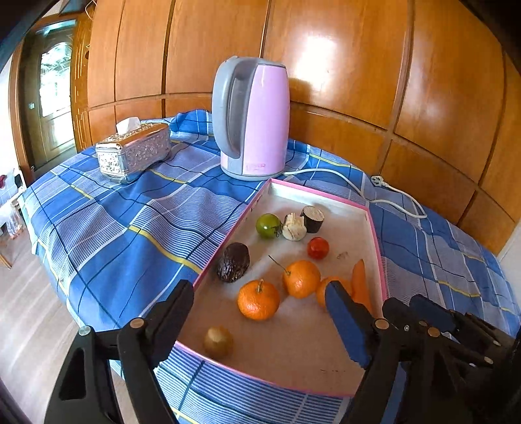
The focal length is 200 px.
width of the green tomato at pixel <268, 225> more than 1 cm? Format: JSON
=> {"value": true}
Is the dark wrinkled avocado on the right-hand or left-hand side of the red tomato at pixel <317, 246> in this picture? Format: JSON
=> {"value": "left"}
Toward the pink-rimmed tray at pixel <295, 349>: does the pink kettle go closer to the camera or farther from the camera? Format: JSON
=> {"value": "closer"}
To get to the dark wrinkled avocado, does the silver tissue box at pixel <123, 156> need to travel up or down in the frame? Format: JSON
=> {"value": "down"}
